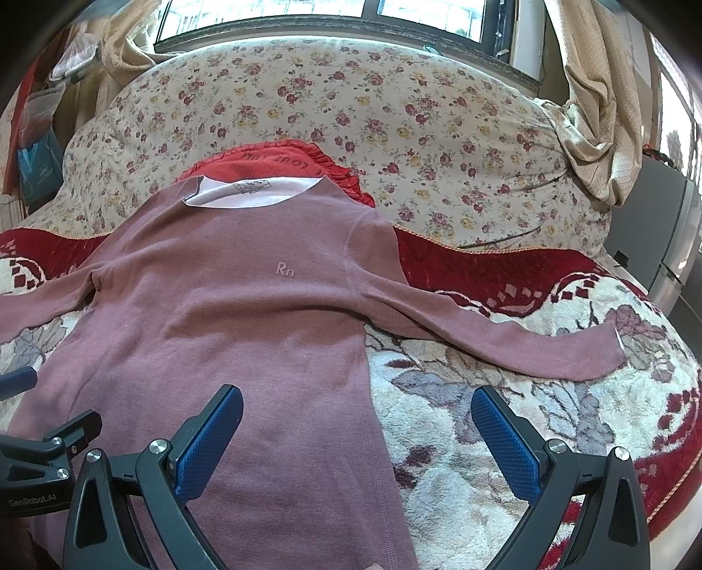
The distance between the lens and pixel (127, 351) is 0.195 m.
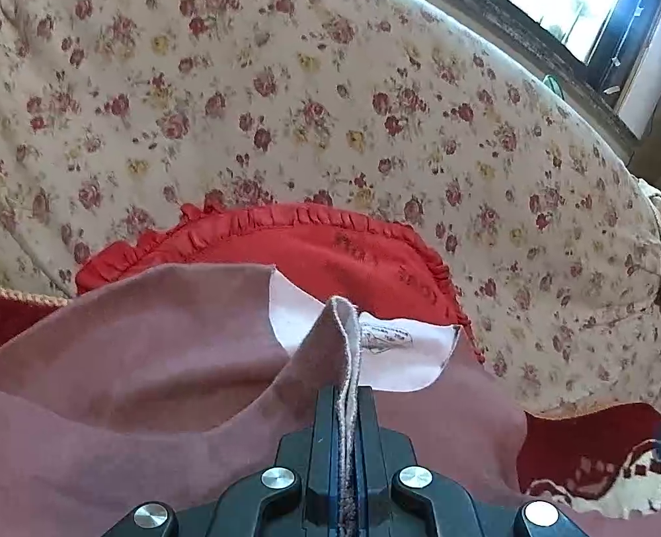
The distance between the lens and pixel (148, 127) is 0.384 m.
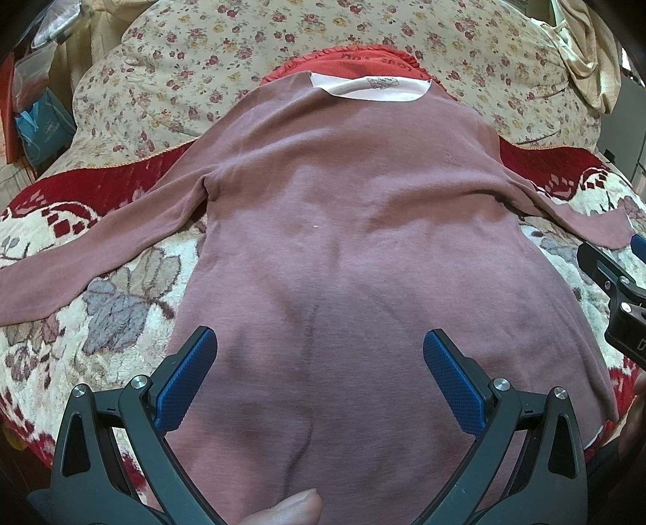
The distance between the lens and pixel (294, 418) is 0.117 m.
